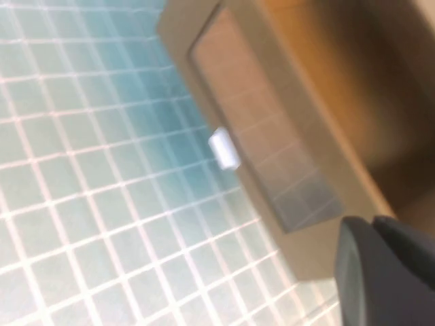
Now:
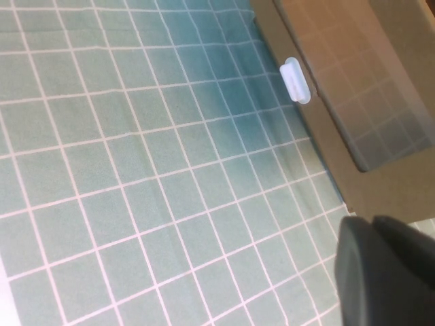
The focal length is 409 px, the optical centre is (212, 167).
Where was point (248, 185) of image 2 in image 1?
[195, 234]
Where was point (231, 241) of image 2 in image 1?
[179, 292]
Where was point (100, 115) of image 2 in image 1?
[47, 181]
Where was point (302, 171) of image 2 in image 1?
[248, 215]
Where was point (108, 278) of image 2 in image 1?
out of view
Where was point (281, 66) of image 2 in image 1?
[212, 136]
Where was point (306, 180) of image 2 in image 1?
[253, 224]
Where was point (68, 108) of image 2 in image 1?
[15, 177]
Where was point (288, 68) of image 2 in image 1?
[218, 136]
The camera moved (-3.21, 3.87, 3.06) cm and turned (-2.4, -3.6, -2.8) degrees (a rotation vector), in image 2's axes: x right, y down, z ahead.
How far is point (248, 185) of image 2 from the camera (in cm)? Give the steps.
Match in image 1: (195, 234)
Lens distortion: small
Without the rotation = (195, 234) rotated by (2.4, 3.6, 2.8) degrees = (218, 216)
Shift in y = 216 - 185 = 31 px
Pixels from centre = 216 - 167 = 49 px
Depth = (focal length × move down - pixels from centre × move ahead) / shift = (409 × 3.87 - 49 × 3.06) / 31 = (1582.83 - 149.94) / 31 = 1432.89 / 31 = 46.2 cm
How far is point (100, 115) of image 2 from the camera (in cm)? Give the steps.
Match in image 1: (47, 181)
Lens distortion: small
Without the rotation = (47, 181) rotated by (2.4, 3.6, 2.8) degrees = (76, 156)
Shift in y = 156 - 115 = 41 px
Pixels from centre = 156 - 167 = -11 px
Depth = (focal length × move down - pixels from centre × move ahead) / shift = (409 × 3.87 - (-11) × 3.06) / 41 = (1582.83 - (-33.66)) / 41 = 1616.49 / 41 = 39.4 cm
